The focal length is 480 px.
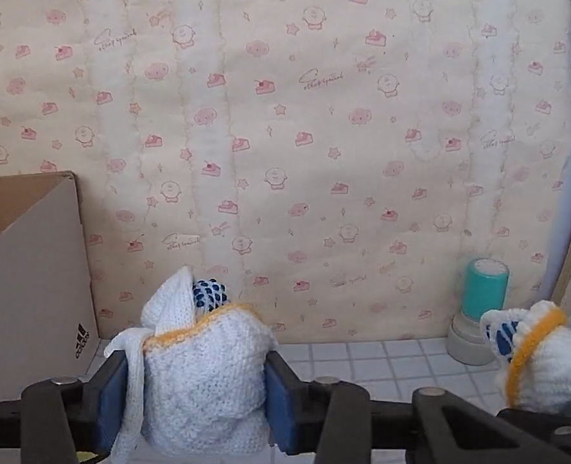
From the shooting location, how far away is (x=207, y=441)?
130 mm

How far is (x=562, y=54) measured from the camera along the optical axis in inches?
9.18

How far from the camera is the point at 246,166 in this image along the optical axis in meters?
0.26

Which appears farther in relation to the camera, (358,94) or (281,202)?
(281,202)

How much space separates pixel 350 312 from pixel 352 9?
18.3cm

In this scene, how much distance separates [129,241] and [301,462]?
0.16 metres

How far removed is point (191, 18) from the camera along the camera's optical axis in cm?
22.4

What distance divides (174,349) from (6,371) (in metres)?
0.09

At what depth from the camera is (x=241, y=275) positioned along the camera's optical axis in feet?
0.95

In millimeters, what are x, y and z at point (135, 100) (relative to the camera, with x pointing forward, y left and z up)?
(239, 78, 71)

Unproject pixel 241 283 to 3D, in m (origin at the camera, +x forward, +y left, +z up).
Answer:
(0.291, 0.027, -0.031)

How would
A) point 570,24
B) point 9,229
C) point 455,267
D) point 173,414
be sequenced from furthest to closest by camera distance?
point 455,267
point 570,24
point 9,229
point 173,414

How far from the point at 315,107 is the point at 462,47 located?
8.9 cm

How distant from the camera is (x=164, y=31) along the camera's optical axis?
0.23 meters

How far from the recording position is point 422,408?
0.09 m

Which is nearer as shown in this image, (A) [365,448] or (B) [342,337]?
(A) [365,448]

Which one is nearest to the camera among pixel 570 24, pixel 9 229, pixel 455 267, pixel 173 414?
pixel 173 414

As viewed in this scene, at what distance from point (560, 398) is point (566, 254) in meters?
0.20

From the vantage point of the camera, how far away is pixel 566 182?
10.63 inches

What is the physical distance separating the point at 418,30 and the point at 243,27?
0.301ft

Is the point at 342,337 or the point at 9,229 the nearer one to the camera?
the point at 9,229

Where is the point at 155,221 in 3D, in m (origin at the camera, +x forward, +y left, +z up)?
(0.270, 0.075, 0.006)

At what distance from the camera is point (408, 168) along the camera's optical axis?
0.26 m
